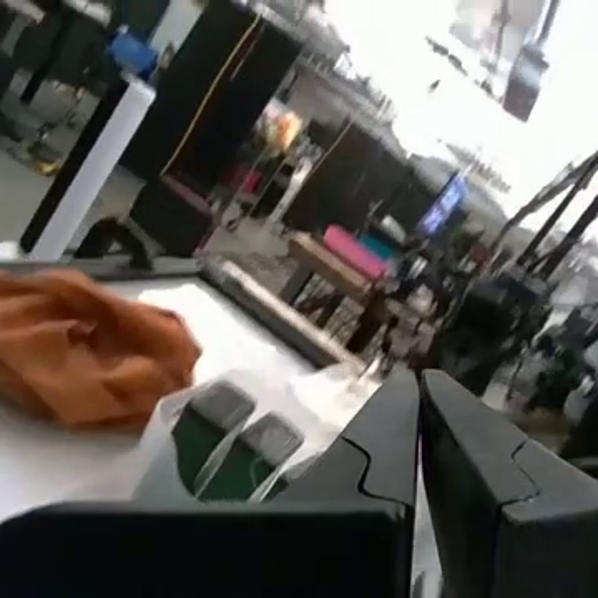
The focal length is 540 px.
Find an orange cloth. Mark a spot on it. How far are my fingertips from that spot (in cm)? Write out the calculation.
Where the fingertips would meet: pixel (422, 397), depth ≈ 11.0 cm
Orange cloth: pixel (34, 338), depth ≈ 33.5 cm
Forward = object depth − fingertip depth = 33.5 − 11.0 = 22.5 cm
Right of the fingertips ≈ -22.3 cm
Down from the fingertips ≈ 0.3 cm
Straight-line distance = √(forward² + right² + down²) = √(22.5² + (-22.3)² + 0.3²) = 31.7 cm
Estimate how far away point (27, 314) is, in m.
0.357
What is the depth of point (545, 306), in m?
0.656
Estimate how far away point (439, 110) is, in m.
4.696
